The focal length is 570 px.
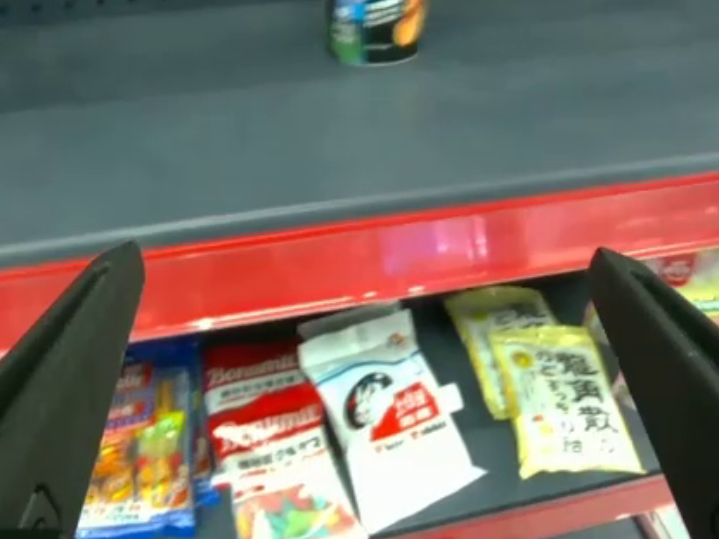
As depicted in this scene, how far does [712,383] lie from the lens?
0.307 ft

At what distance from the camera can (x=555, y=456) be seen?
2.032 feet

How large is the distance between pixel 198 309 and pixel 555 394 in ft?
1.721

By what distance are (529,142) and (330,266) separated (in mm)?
133

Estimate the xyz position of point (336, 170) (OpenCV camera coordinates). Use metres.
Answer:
(-0.011, -0.050, 0.289)

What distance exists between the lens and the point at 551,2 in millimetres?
492

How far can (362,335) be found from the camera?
0.672 m

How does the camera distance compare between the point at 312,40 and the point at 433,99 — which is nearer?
the point at 433,99

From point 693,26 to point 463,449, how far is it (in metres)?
0.439

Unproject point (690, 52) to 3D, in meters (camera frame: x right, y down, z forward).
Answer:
(0.231, -0.151, 0.413)

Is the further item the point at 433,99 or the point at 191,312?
the point at 433,99

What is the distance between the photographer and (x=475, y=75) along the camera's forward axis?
382 mm

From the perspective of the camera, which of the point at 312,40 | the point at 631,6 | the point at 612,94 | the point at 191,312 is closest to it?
the point at 191,312

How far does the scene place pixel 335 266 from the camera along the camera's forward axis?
0.265 meters

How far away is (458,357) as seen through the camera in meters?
0.727

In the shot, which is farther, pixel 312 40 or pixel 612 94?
pixel 312 40

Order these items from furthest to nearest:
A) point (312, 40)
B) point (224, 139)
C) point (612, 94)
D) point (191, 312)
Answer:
point (312, 40) > point (612, 94) > point (224, 139) > point (191, 312)

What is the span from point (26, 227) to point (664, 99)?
36.3 centimetres

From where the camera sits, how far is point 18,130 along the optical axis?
322 mm

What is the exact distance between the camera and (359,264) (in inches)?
10.51

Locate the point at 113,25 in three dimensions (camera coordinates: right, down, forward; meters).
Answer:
(-0.195, -0.194, 0.446)

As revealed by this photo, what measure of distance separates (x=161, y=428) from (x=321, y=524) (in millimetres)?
201

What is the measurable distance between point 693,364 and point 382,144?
232 millimetres
